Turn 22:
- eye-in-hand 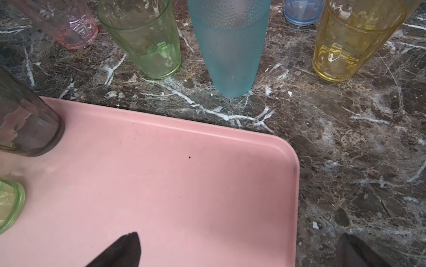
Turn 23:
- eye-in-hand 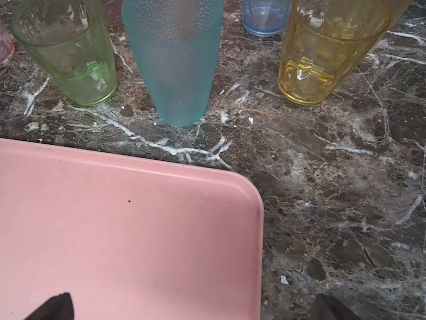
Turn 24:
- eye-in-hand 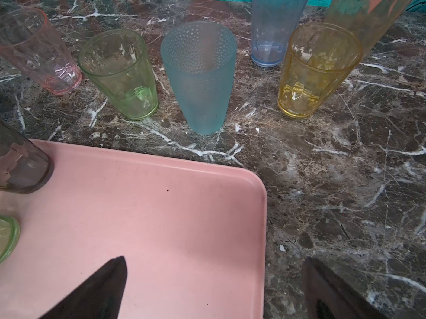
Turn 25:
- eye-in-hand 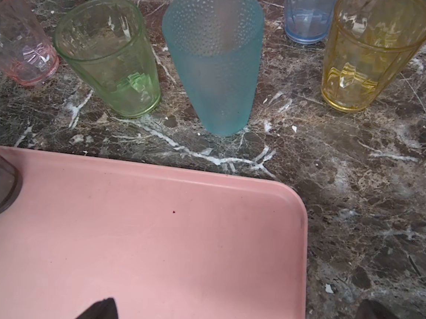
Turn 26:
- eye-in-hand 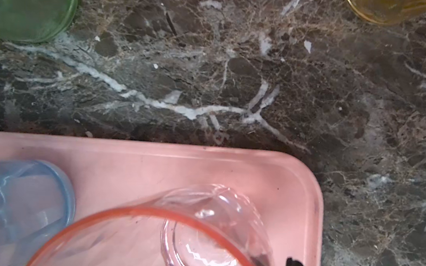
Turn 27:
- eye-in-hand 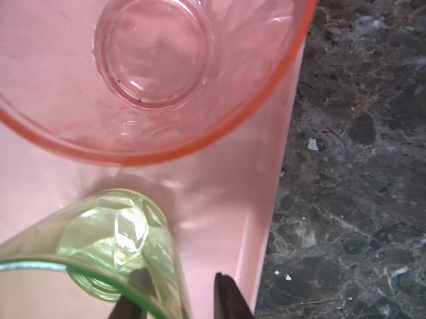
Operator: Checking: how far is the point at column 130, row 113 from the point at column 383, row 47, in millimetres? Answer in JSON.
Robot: {"value_mm": 147}
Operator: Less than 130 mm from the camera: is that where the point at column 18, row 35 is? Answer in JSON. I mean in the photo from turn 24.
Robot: {"value": false}
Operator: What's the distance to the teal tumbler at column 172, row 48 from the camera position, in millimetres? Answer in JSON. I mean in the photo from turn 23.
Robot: {"value_mm": 184}
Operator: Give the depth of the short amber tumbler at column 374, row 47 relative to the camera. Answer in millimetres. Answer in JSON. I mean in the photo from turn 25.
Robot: {"value_mm": 199}
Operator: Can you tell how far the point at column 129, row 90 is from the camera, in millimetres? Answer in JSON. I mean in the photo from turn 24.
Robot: {"value_mm": 240}
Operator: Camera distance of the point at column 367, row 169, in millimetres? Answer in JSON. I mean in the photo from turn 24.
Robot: {"value_mm": 250}
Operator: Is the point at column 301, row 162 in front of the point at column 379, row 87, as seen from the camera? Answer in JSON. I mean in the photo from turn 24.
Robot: {"value": true}
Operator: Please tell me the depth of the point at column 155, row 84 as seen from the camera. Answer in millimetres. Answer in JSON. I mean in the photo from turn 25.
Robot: {"value_mm": 294}
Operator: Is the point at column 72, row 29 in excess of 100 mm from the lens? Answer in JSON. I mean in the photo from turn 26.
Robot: {"value": true}
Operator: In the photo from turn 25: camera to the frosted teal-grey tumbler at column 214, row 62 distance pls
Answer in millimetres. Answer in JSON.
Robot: {"value_mm": 189}
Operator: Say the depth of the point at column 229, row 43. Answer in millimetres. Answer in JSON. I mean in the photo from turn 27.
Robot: {"value_mm": 141}
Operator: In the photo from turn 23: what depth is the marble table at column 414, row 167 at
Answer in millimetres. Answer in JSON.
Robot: {"value_mm": 275}
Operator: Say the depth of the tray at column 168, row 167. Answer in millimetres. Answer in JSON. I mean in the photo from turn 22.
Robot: {"value_mm": 254}
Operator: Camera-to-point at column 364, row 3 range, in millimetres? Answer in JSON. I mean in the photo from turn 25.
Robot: {"value_mm": 236}
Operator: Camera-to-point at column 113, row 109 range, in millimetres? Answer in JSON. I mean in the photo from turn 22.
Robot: {"value_mm": 286}
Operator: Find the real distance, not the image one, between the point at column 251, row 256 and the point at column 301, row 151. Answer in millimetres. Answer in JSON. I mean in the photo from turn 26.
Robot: {"value_mm": 108}
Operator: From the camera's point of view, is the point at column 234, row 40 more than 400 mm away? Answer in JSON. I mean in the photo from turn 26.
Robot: {"value": false}
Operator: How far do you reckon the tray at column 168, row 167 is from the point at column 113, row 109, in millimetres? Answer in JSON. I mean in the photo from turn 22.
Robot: {"value_mm": 107}
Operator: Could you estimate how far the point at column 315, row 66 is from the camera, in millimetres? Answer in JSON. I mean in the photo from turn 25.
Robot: {"value_mm": 317}
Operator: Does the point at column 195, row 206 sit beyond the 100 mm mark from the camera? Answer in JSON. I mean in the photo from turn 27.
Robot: {"value": true}
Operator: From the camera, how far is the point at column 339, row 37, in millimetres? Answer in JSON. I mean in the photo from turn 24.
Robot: {"value_mm": 230}
